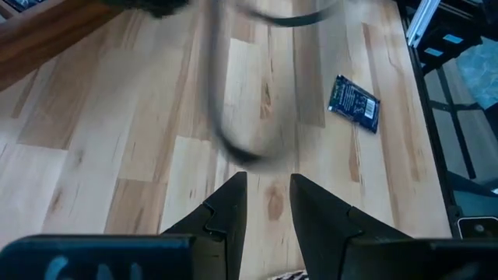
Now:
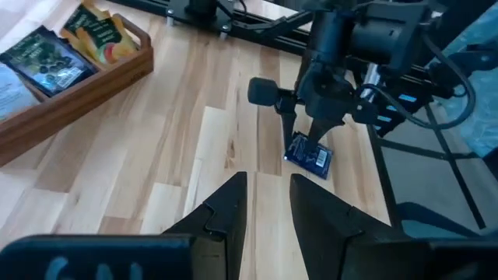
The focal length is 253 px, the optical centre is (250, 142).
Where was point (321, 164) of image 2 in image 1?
[370, 115]
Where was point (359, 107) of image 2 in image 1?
moved
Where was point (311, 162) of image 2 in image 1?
[360, 112]
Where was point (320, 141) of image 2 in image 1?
[366, 88]
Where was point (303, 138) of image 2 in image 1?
[347, 83]
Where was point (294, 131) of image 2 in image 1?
[337, 74]
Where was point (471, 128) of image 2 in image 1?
[480, 79]
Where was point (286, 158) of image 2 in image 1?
[331, 107]
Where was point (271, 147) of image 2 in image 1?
[312, 93]
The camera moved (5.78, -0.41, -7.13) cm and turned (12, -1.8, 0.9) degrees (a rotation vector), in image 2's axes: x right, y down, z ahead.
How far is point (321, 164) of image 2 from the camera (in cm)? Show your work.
Same point in image 1: (370, 115)
Lens distortion: small
Corrected for the turn = (370, 115) rotated by (-12, 1.8, -0.9) degrees = (380, 166)
Shift in x = 380 - 321 = 59 px
Pixels from centre = 380 - 250 = 130 px
Depth = (focal length * move right - pixels from centre * move ahead) / shift = (253 * 5.78 - 130 * (-7.13)) / 59 = (1462.34 - (-926.9)) / 59 = 2389.24 / 59 = 40.5 cm
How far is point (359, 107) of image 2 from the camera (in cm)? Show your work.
Same point in image 1: it moved, so can't triangulate
Depth ~ 34.4 cm
